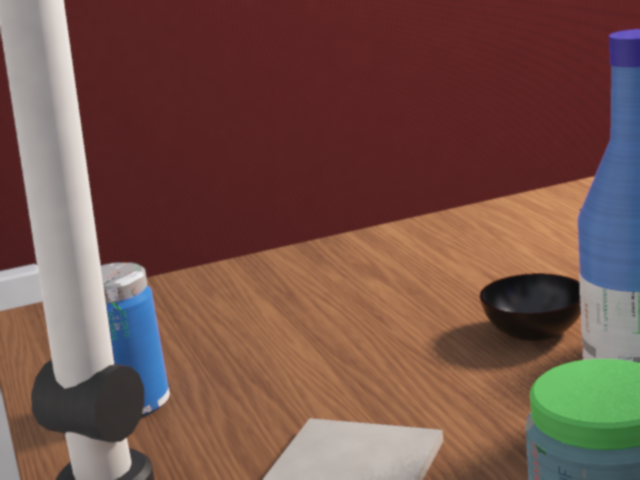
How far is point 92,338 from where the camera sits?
0.75m

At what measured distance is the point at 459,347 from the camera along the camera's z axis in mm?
995

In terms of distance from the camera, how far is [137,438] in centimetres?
90.4

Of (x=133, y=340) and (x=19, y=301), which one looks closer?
(x=133, y=340)

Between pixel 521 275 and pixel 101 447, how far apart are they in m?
0.44

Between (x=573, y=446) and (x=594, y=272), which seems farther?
(x=594, y=272)

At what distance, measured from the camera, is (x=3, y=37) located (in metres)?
0.70

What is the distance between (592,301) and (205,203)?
3061mm

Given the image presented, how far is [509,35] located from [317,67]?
0.60 meters

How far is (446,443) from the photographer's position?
2.762 feet

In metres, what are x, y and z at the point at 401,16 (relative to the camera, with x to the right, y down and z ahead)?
(0.252, -0.691, 3.497)

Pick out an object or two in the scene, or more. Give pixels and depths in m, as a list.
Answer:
- bowl (532, 300): 1.037 m

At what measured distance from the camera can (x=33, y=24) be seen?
688 mm

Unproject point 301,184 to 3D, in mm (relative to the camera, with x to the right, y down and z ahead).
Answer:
(-60, -181, 3689)

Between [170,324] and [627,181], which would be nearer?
[627,181]

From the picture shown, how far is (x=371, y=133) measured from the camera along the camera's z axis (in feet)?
11.89

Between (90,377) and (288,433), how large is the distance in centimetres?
19.3

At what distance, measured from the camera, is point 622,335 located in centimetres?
70.5
